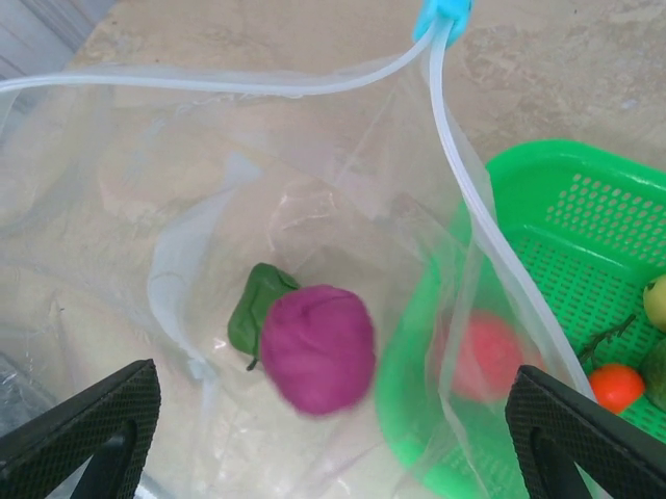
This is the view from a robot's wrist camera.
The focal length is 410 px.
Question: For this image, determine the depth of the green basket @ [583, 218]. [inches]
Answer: Around 13.6in.

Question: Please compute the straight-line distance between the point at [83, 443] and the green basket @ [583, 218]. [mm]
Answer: Around 380mm.

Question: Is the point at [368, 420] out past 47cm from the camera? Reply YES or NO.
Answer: NO.

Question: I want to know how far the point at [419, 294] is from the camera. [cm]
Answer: Around 29.5cm.

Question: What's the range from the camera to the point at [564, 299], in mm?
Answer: Around 362mm.

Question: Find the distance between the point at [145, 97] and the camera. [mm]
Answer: Around 501mm.

